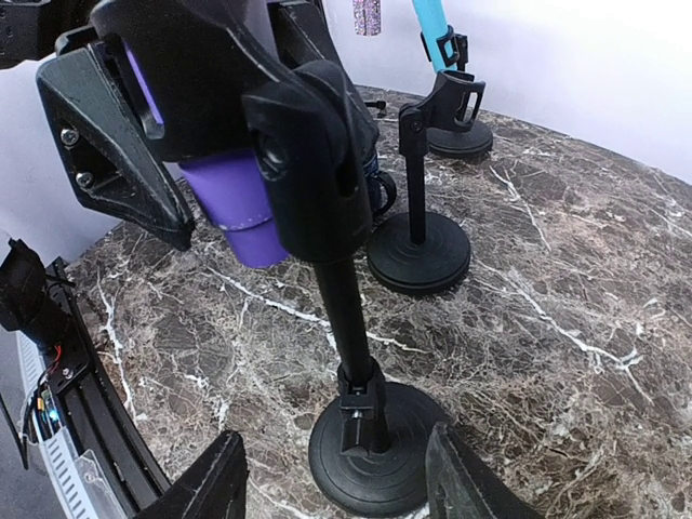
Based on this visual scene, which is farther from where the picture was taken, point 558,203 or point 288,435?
point 558,203

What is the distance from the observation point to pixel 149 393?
33.2 centimetres

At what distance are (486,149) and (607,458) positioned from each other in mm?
429

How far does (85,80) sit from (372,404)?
0.519 ft

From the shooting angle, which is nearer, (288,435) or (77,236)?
(288,435)

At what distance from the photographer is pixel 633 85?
39.0 centimetres

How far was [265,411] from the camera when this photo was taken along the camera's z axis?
0.992ft

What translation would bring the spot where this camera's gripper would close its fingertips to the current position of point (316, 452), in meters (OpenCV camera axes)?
(-0.015, 0.096, 0.165)

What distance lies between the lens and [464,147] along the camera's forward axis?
0.490 m

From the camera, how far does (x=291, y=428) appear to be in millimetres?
287

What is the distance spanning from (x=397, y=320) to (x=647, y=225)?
347 millimetres

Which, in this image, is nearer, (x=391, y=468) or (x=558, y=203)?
(x=391, y=468)

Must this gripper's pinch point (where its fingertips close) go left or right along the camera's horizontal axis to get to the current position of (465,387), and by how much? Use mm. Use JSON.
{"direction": "right", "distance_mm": 107}

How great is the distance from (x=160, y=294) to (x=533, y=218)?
1.525 ft

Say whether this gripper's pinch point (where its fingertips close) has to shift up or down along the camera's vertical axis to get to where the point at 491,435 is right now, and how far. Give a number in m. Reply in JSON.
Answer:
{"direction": "down", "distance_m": 0.085}

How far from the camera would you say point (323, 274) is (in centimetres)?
10.6

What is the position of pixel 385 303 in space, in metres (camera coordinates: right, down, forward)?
(0.049, 0.042, 0.359)

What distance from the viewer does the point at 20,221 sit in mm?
472

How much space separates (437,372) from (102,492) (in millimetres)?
335

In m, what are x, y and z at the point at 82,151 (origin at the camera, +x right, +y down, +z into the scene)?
(-0.094, -0.040, 0.111)

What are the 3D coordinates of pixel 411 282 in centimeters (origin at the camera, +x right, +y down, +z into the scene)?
(7.3, 2.2, 35.1)

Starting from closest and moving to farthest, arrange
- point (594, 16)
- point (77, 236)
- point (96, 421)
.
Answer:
1. point (96, 421)
2. point (594, 16)
3. point (77, 236)

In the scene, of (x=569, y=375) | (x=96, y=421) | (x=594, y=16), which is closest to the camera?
(x=569, y=375)

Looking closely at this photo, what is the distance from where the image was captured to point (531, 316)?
0.313 meters

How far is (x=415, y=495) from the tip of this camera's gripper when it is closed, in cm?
18.1

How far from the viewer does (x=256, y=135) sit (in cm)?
7.7

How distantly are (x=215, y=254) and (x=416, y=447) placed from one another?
1.096ft
